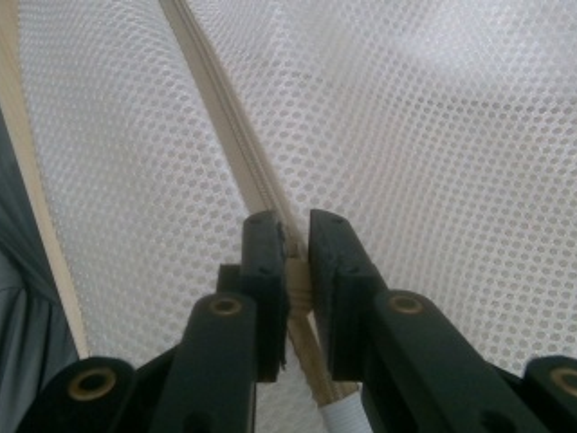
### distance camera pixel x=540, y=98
approx. 16.0 cm

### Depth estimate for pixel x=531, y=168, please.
approx. 14.7 cm

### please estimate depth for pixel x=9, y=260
approx. 23.9 cm

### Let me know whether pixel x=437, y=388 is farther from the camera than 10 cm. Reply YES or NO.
NO

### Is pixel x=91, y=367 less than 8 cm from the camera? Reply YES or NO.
YES

